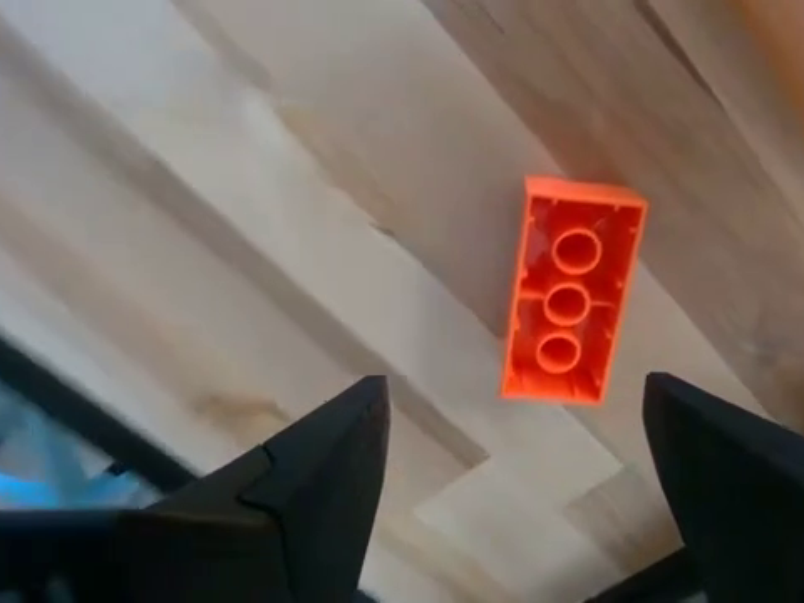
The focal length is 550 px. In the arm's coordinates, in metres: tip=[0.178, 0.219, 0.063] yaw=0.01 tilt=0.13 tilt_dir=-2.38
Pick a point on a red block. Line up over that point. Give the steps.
Red block: pixel (575, 293)
Going straight down, the gripper lands at: (526, 291)
Gap right in the picture ~ 0.014 m
Gap up in the picture ~ -0.002 m
Picture right, in the arm's axes = (cos(yaw), sin(yaw)) = (cos(0.01), sin(0.01)) = (1.000, 0.010)
Picture up, in the arm's axes = (-sin(yaw), cos(yaw)) = (-0.010, 1.000)
Move = gap right * picture right + gap up * picture up = 0.014 * (1.000, 0.010) + (-0.002) * (-0.010, 1.000) = (0.014, -0.002) m
Target = tip + move = (0.178, 0.219) + (0.014, -0.002) = (0.192, 0.217) m
Distance to move = sqrt(0.014**2 + (-0.002)**2) = 0.014 m
Already lined up (within 0.02 m)? 0.014 < 0.02, so yes
